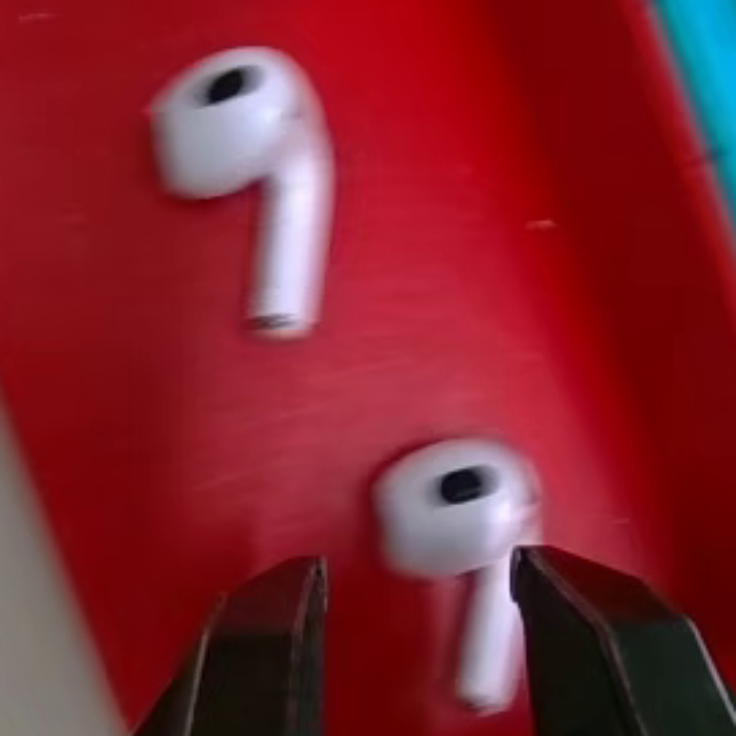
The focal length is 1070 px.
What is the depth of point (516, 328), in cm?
14.5
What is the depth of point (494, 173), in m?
0.145
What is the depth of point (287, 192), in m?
0.134
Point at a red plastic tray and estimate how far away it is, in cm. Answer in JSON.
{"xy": [541, 290], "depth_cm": 14.6}
